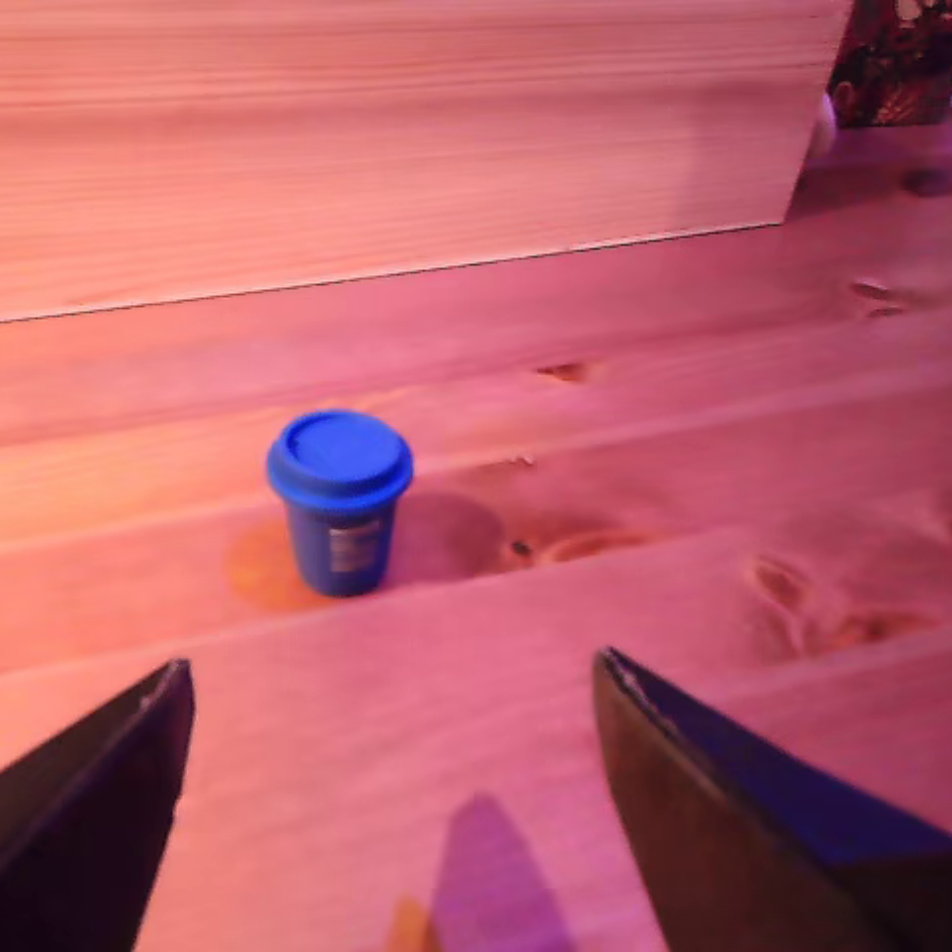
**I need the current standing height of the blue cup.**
I'd say 4.2 centimetres.

